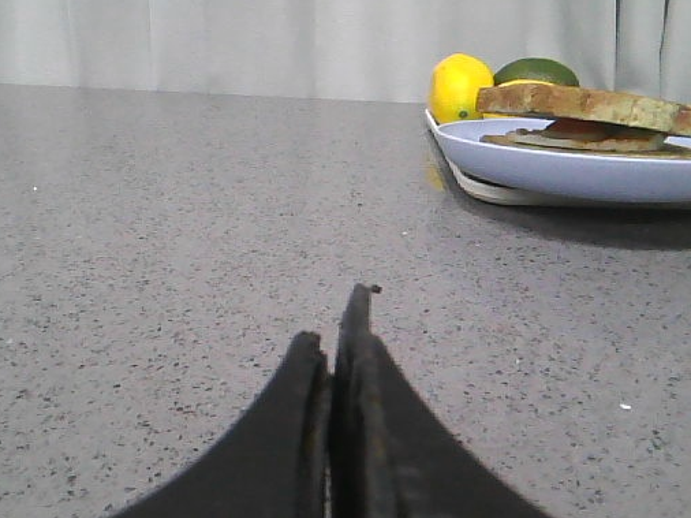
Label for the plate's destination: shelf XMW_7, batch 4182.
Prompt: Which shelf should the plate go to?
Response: The plate should go to shelf XMW_7.

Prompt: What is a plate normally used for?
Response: Holding or serving food

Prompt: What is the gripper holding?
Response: The gripper isn't holding anything.

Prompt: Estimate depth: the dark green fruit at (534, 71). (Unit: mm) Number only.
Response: 628

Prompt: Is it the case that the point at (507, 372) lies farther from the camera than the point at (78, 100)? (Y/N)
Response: N

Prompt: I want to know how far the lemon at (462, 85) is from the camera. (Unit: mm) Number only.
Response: 620

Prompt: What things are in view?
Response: Sandwich, plates, yellow fruit, dark green fruit, speckled countertop, gripper

